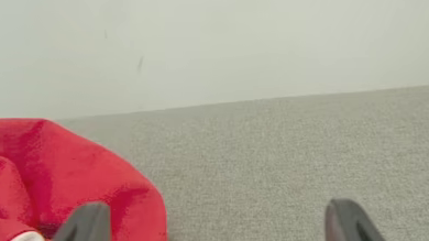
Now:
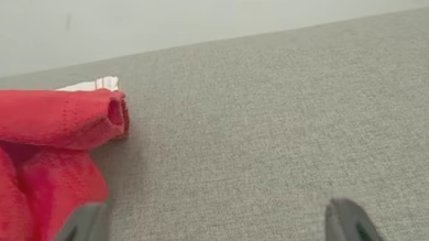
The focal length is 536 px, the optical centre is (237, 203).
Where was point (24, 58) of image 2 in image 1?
[96, 97]
